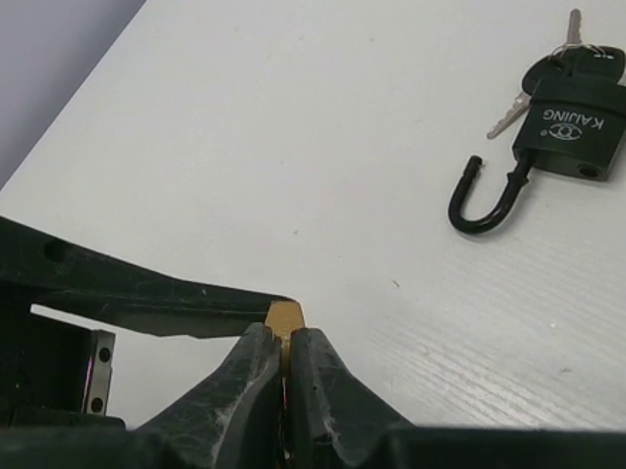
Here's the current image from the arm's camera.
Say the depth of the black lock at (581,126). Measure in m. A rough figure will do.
0.31 meters
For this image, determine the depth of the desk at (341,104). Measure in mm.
446 millimeters
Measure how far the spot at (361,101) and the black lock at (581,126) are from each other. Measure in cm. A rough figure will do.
17 centimeters
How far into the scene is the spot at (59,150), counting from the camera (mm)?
625 millimeters
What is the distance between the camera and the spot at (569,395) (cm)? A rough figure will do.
27 centimeters
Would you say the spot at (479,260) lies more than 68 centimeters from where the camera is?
No
